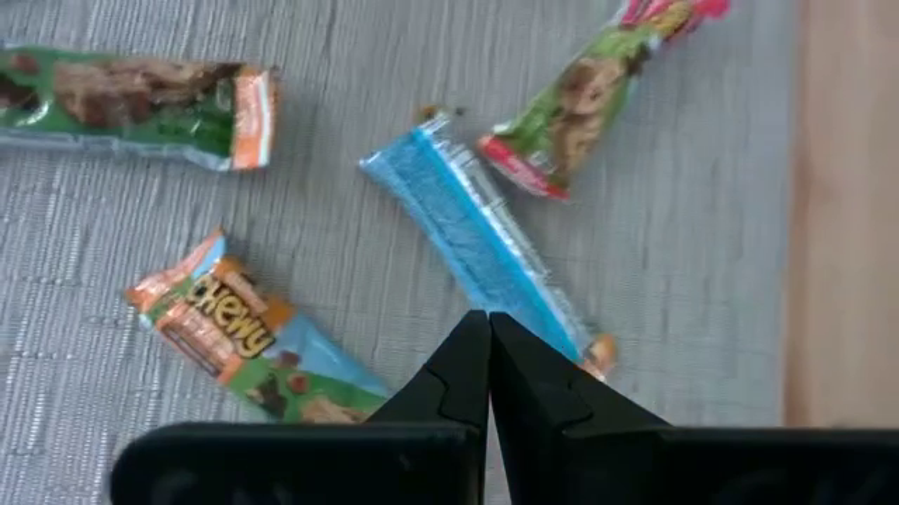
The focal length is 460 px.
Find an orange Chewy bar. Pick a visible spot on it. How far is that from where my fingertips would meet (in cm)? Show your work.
Where the fingertips would meet: at (494, 336), depth: about 11.0 cm
Orange Chewy bar: at (239, 337), depth: about 15.3 cm
Ahead = object depth - fingertip depth = 15.3 - 11.0 = 4.3 cm
Right of the fingertips: about -8.2 cm
Down from the fingertips: about 0.8 cm
Total distance = sqrt(ahead^2 + right^2 + down^2) = sqrt(4.3^2 + (-8.2)^2 + 0.8^2) = 9.3 cm
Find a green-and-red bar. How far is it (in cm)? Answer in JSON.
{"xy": [599, 84], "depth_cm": 18.9}
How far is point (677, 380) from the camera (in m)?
0.20
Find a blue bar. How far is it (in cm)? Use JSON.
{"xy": [485, 253], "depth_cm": 17.8}
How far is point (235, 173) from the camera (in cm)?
16.8
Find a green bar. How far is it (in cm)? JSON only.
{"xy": [125, 96], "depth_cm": 15.0}
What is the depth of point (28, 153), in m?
0.15
